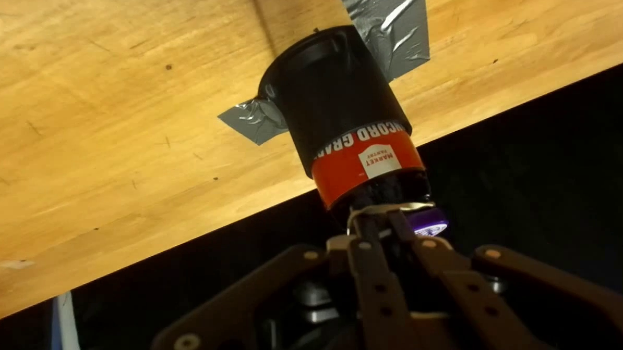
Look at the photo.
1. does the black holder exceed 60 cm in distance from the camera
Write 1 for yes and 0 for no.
0
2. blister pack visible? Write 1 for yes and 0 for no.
0
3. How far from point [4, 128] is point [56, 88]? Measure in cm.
4.8 cm
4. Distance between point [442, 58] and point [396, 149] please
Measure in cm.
14.1 cm
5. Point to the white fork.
I can't see the white fork here.
